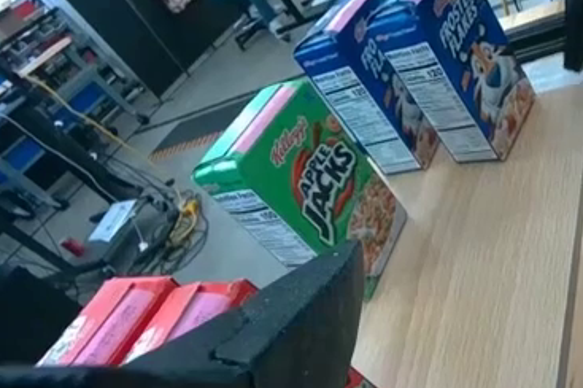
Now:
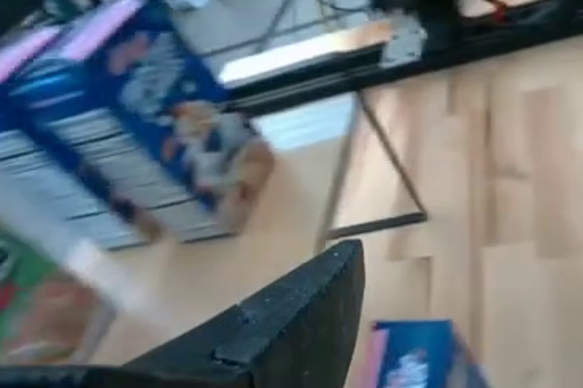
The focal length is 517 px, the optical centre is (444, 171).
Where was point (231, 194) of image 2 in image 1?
[503, 125]
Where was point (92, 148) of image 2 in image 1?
[412, 75]
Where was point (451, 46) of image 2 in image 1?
out of view
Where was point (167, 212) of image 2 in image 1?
[454, 134]
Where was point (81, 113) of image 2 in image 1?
[409, 46]
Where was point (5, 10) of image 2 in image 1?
[219, 17]
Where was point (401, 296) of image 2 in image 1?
out of view
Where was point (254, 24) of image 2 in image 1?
hidden
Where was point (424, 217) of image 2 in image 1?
out of view
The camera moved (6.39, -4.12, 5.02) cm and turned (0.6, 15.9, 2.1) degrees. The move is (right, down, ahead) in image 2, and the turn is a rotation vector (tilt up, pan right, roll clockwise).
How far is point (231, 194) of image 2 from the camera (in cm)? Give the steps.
Same point in image 1: (503, 125)
Lens distortion: small
Without the rotation = (503, 125) rotated by (-0.6, -15.9, -2.1) degrees = (357, 131)
Shift in x = 357 − 231 = 126 px
Pixels from centre = 357 − 444 = -87 px
Depth = (focal length × move right − pixels from centre × move ahead) / shift = (517 × 6.39 − (-87) × 5.02) / 126 = (3303.63 − (-436.74)) / 126 = 3740.37 / 126 = 29.7 cm
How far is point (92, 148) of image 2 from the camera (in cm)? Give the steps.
Same point in image 1: (412, 75)
Lens distortion: small
Without the rotation = (412, 75) rotated by (-0.6, -15.9, -2.1) degrees = (258, 79)
Shift in x = 258 − 92 = 166 px
Pixels from centre = 258 − 444 = -186 px
Depth = (focal length × move right − pixels from centre × move ahead) / shift = (517 × 6.39 − (-186) × 5.02) / 166 = (3303.63 − (-933.72)) / 166 = 4237.35 / 166 = 25.5 cm
